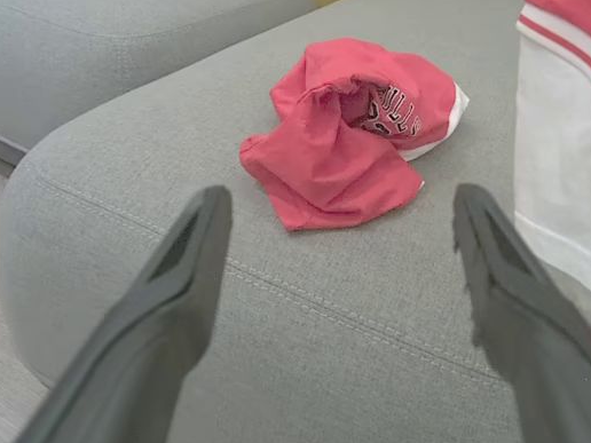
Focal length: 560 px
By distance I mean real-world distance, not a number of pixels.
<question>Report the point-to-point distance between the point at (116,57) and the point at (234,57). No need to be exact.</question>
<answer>Around 20 cm.</answer>
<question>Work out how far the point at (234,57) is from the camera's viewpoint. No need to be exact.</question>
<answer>Around 66 cm.</answer>
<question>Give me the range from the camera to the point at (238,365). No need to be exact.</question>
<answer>Around 43 cm.</answer>
